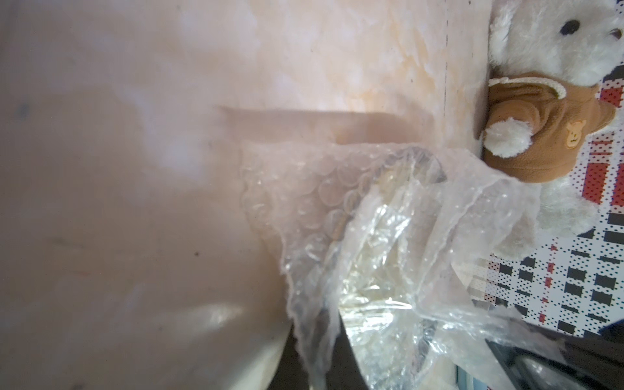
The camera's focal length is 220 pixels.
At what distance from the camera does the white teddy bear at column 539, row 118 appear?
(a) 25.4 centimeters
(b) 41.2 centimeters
(a) 25.4 centimeters
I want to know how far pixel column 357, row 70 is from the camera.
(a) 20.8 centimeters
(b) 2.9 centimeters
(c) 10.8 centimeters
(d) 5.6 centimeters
(c) 10.8 centimeters
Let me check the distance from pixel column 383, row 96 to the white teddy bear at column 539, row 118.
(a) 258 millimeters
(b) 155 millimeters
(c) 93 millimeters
(a) 258 millimeters
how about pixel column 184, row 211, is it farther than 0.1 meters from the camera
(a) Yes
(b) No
(b) No
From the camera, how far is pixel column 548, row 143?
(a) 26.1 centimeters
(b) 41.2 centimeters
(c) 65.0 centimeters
(a) 26.1 centimeters
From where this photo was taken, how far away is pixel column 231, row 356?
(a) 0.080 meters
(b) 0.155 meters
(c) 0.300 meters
(a) 0.080 meters
